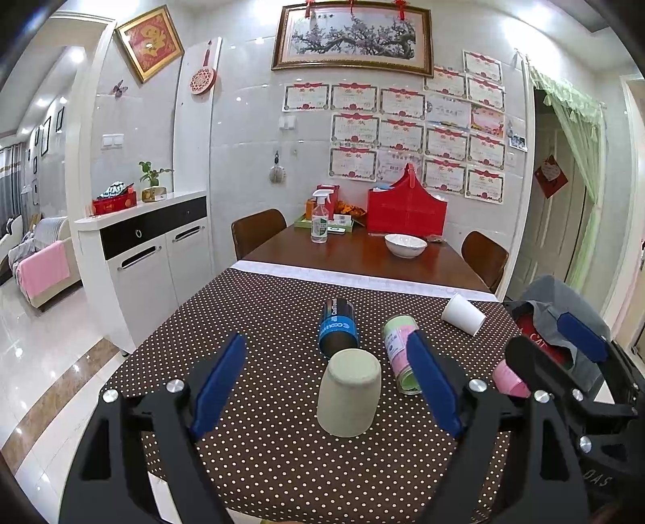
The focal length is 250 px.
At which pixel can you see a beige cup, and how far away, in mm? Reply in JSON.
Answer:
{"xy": [349, 392], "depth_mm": 243}

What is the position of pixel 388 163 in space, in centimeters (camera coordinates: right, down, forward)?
(36.8, -61.4, 130.4)

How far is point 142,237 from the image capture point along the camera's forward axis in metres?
1.031

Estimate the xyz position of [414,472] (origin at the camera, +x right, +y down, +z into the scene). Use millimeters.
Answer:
(110, 248, 213)

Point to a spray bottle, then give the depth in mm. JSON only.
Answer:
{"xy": [320, 217], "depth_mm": 978}

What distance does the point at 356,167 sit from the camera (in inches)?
53.01

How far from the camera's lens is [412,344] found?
10.7cm

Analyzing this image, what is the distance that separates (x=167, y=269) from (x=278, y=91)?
4.196 ft

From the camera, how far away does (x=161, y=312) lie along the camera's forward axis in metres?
1.233

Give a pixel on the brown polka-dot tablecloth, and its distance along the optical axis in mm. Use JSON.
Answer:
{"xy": [261, 455], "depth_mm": 234}

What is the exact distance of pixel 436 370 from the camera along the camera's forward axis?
8.2 centimetres

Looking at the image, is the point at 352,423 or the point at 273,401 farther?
the point at 273,401

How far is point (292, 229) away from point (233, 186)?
26.06 inches

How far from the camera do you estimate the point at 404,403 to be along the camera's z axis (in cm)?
32.3

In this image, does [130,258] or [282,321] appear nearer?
[282,321]

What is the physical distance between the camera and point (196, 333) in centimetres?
43.8

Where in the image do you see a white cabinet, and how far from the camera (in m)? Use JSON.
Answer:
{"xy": [144, 249], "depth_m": 1.058}

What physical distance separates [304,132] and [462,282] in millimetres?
1191

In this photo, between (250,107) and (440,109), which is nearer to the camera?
(440,109)

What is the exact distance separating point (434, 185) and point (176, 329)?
4.681 ft

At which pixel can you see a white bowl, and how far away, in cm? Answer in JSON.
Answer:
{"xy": [404, 245], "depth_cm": 87.0}

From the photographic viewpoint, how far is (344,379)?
0.800 feet

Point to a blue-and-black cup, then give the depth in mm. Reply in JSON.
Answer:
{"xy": [338, 328], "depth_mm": 393}
